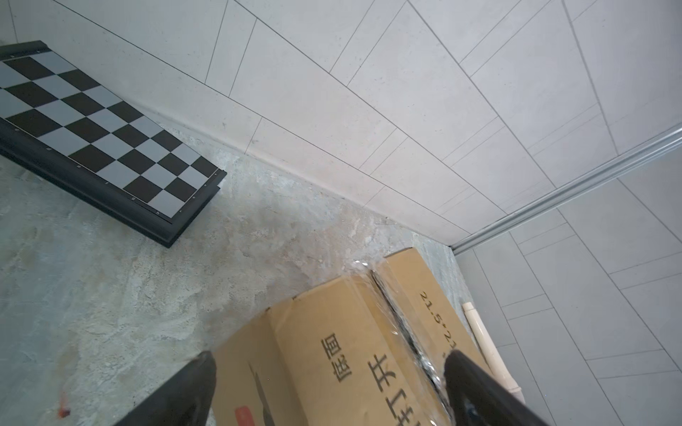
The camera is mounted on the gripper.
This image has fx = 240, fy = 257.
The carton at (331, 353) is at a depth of 15.3 centimetres.
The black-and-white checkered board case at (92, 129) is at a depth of 27.7 centimetres.
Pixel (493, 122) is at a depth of 49.3 centimetres.
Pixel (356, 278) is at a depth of 20.0 centimetres.
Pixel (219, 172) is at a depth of 35.5 centimetres.
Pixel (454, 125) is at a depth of 49.2 centimetres.
